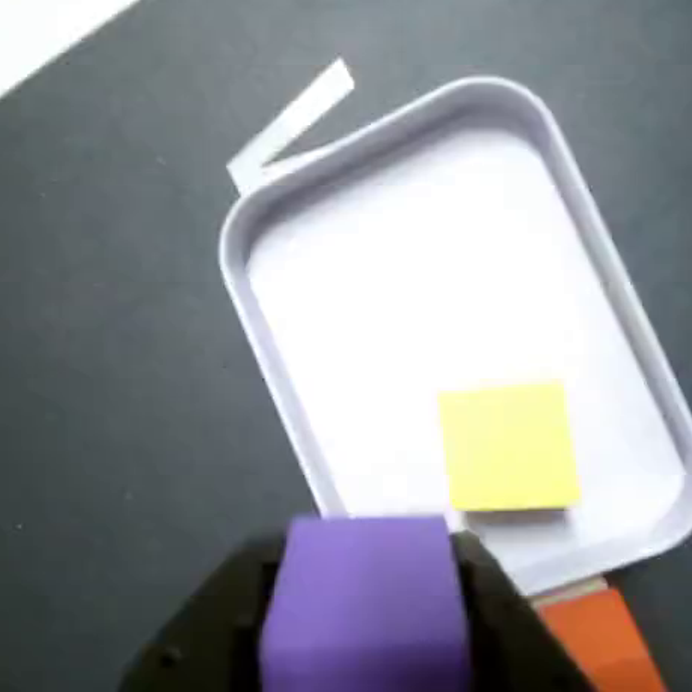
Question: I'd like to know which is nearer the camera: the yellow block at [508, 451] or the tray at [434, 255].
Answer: The yellow block.

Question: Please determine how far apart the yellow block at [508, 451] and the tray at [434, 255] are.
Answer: ~8.5 cm.

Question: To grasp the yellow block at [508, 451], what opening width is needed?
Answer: ~3.9 cm.

